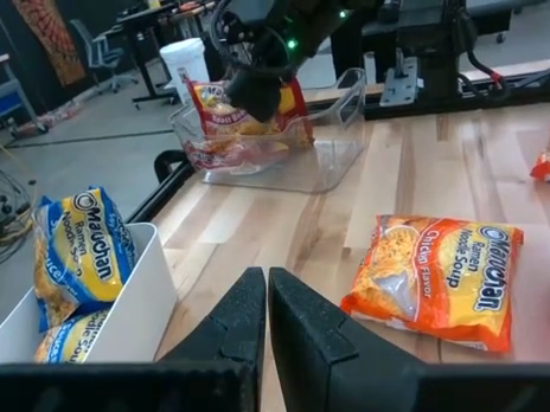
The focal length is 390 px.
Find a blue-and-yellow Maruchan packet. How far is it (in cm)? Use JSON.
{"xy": [83, 240], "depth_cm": 35.0}
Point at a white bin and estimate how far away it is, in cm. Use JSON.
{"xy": [134, 327], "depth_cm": 30.5}
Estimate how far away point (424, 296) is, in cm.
27.9
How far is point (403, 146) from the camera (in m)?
0.53
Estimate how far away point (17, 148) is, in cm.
480.2
